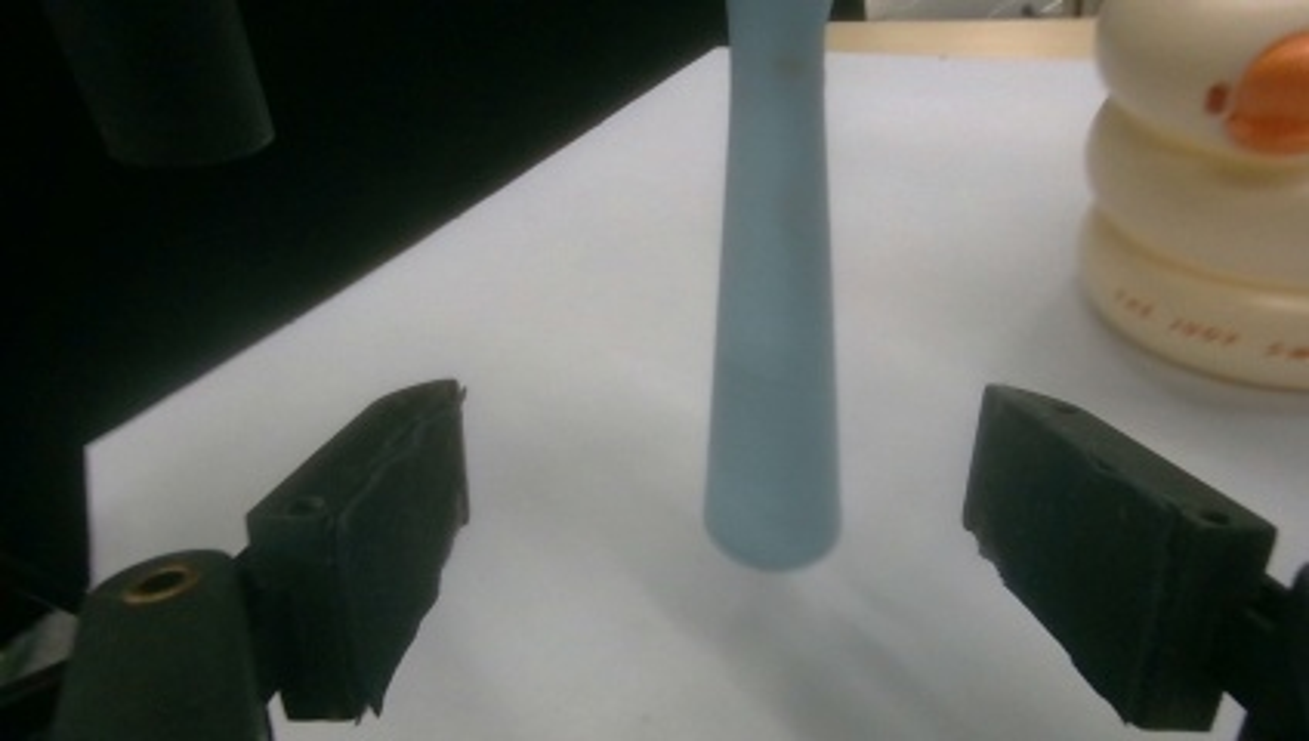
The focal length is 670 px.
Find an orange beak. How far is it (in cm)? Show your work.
Pixel: (1273, 94)
Endpoints: (1265, 47), (1265, 152)
Size in pixels = 152 - 47 = 105 px
Real size: about 2.0 cm
Depth = focal length * real size / size in pixels = 670 * 2.0 / 105 = 12.8 cm
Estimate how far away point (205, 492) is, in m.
0.306
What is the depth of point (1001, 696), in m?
0.149
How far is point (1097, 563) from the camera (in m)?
0.075
